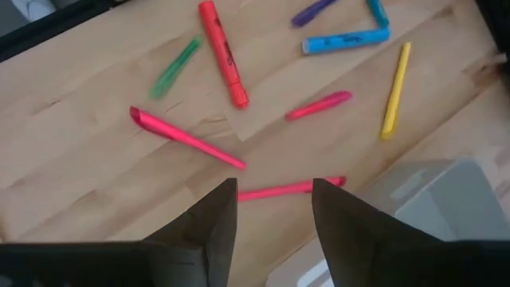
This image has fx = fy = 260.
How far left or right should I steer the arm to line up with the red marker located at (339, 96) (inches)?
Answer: Maybe 3.8 in right.
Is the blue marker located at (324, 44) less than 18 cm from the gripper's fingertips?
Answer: Nope.
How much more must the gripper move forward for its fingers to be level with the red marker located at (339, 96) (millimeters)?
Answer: About 227 mm.
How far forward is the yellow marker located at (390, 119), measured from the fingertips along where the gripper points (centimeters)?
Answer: I'd say 23.3 cm.
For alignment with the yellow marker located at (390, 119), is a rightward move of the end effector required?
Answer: Yep.
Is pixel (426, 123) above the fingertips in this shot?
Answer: Yep.
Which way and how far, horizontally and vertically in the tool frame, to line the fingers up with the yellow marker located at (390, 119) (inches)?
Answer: Move 6.7 in right and 1.2 in down.
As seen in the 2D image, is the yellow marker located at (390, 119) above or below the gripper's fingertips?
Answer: The yellow marker located at (390, 119) appears above the gripper's fingertips in the 2D image.
